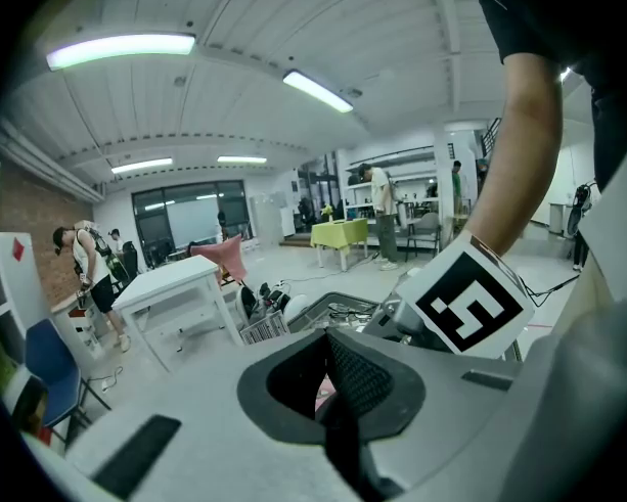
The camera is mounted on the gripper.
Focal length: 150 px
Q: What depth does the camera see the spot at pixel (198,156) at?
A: about 2.86 m
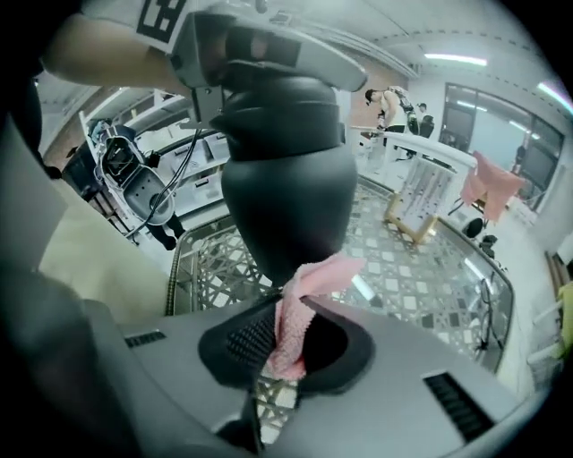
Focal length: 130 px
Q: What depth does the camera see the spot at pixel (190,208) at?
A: about 1.53 m
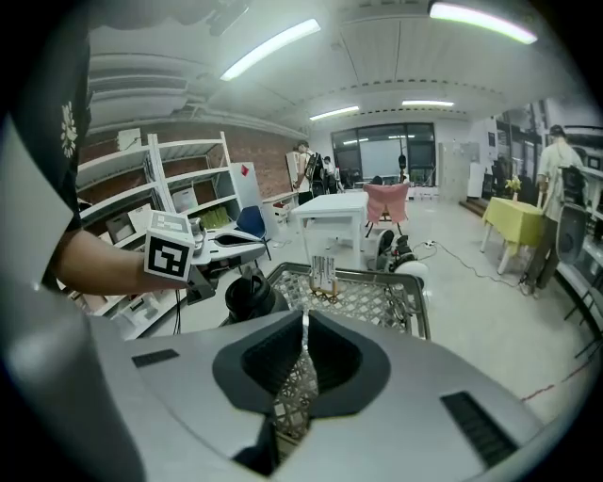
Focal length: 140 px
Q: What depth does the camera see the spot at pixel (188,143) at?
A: about 1.22 m
